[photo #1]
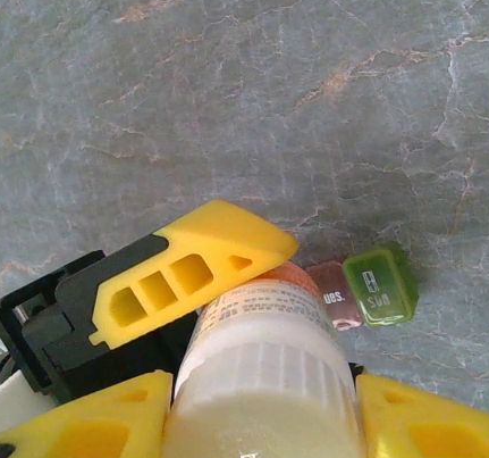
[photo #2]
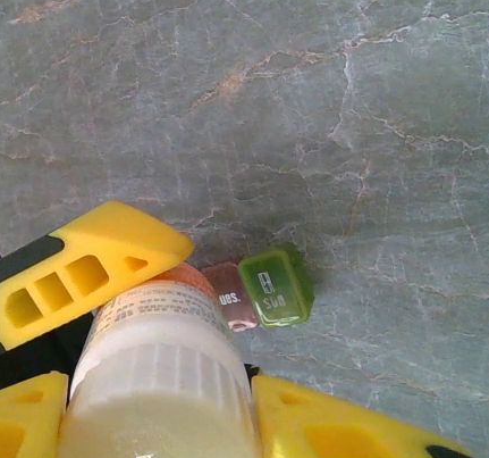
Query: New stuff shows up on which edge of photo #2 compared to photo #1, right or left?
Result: Right.
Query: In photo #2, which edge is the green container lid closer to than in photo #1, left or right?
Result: Left.
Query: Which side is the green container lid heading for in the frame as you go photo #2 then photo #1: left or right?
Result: Right.
